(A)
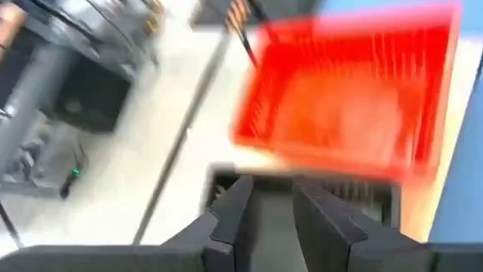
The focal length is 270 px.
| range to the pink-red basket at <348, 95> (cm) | 25 |
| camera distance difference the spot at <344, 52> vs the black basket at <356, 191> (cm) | 7 |
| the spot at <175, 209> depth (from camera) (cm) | 150 |
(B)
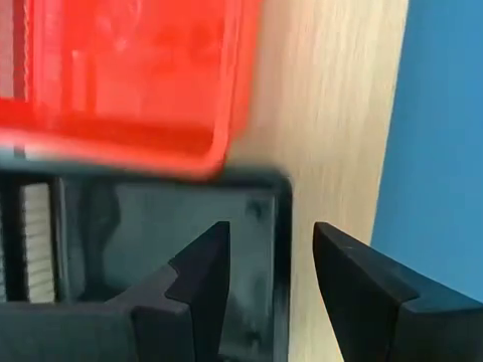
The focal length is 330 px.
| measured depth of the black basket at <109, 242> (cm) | 17 |
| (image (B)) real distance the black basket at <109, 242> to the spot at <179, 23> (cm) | 12 |
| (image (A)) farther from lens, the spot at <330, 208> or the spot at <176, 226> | spot at <176, 226> |
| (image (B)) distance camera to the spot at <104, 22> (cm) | 16 |
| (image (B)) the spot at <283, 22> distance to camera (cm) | 14 |
